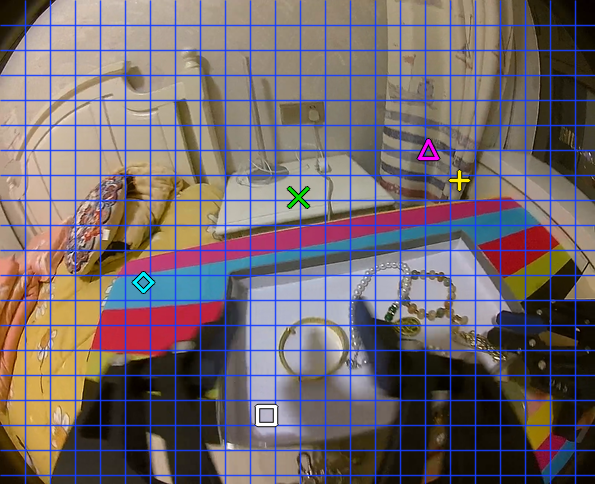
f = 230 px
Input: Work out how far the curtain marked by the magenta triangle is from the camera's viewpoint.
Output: 58.5 cm
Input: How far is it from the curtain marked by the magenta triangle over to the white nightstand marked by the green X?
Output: 44.6 cm
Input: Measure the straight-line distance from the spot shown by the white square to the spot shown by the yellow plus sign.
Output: 60.9 cm
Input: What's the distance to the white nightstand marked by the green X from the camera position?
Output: 67.9 cm
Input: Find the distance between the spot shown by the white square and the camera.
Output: 14.5 cm
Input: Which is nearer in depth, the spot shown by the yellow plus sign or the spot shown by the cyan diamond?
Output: The spot shown by the cyan diamond
